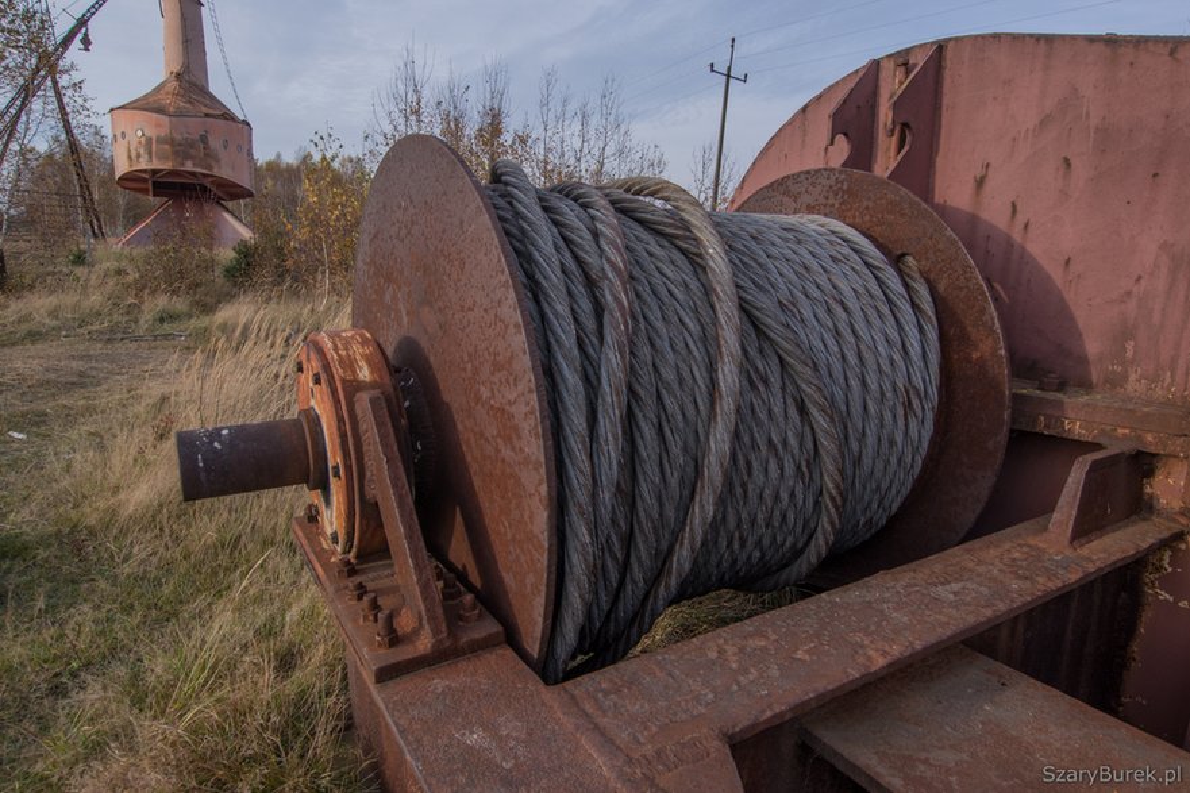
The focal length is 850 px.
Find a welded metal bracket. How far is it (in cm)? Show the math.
Position in the image: (399, 580)
Opposite edges: (355, 396), (420, 666)
Apparent size = √((420 - 355)² + (666 - 396)²) = 278 px
Actual size ≈ 44.4 cm
Distance from the camera = focal length · actual size / apparent size = 850 · 44.4 / 278 = 135.8 cm
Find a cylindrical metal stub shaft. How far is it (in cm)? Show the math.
Position in the image: (249, 457)
Opposite edges: (178, 466), (322, 450)
Apparent size = √((322 - 178)² + (466 - 450)²) = 145 px
Actual size ≈ 26.0 cm
Distance from the camera = focal length · actual size / apparent size = 850 · 26.0 / 145 = 152.4 cm
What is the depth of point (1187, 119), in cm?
177.7
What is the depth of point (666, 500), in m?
1.532
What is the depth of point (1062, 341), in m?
2.070
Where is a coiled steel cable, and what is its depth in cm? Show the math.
Position in the image: (711, 396)
Opposite edges: (686, 193), (719, 586)
Apparent size = √((719 - 686)² + (586 - 193)²) = 394 px
Actual size ≈ 76.8 cm
Distance from the camera = focal length · actual size / apparent size = 850 · 76.8 / 394 = 165.7 cm
